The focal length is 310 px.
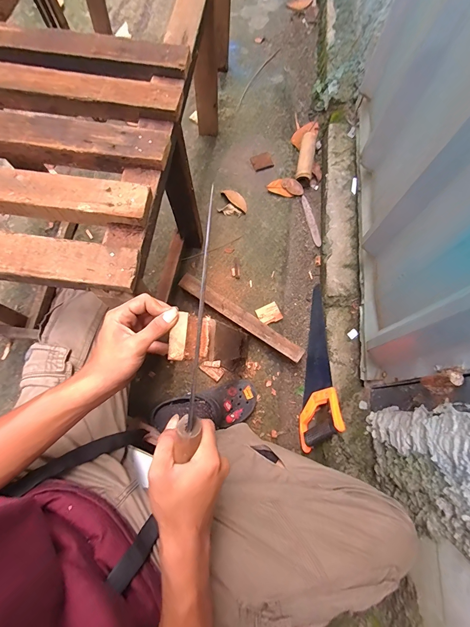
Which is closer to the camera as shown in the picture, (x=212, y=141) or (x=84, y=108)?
(x=84, y=108)

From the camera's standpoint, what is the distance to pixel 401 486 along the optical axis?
55.8 centimetres

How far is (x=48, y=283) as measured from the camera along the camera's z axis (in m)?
0.41

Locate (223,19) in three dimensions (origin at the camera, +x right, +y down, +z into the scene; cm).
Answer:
(-3.9, -95.9, 100.5)

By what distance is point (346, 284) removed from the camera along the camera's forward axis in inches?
32.70

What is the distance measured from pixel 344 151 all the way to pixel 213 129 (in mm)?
434

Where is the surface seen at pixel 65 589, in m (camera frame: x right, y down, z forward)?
(-0.161, 0.262, 0.292)

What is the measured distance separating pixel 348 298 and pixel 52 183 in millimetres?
697

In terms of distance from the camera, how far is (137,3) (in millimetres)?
1276

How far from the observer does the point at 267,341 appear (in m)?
0.78

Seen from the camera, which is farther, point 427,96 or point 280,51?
point 280,51

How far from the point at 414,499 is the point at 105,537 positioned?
1.601 ft

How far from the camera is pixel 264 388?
31.41 inches

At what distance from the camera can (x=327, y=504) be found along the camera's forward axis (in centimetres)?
46.8

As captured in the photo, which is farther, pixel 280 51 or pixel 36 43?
pixel 280 51

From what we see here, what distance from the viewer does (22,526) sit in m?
0.29

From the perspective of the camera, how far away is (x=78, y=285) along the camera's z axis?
0.42 meters

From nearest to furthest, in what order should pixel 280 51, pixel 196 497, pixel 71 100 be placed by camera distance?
pixel 196 497 < pixel 71 100 < pixel 280 51

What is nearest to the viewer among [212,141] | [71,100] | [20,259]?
[20,259]

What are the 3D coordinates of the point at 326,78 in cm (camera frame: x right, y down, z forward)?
(31.4, -80.3, 105.3)

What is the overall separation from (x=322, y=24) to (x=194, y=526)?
1.65m

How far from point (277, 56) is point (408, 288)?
1.13 m

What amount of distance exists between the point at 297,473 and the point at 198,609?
271 millimetres
